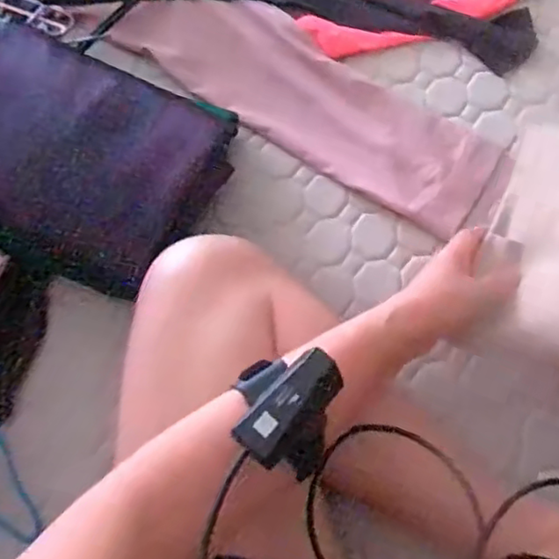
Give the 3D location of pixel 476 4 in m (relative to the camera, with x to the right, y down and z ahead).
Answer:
(0.234, -0.326, 0.658)

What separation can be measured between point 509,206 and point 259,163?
27.7 centimetres

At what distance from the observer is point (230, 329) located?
50.8cm

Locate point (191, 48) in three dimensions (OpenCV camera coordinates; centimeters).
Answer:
(-10.1, -27.8, 71.5)

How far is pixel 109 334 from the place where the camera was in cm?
68.1

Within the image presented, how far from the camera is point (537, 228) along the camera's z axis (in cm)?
49.5

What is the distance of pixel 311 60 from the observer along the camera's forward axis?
0.678 metres

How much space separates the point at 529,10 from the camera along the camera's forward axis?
0.641 m

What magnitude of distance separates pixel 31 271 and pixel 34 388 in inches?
4.49

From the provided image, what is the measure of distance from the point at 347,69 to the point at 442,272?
1.044ft

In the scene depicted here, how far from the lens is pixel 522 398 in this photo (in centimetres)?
55.8

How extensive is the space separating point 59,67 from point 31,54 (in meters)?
0.027

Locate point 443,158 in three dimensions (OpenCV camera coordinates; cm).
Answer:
(17.7, -13.1, 62.1)

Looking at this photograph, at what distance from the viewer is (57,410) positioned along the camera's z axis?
0.660 metres

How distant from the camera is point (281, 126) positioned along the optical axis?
2.178ft

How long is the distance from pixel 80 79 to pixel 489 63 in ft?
1.452

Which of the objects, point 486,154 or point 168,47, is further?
point 168,47

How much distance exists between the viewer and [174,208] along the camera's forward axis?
683 millimetres

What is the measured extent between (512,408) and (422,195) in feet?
0.735
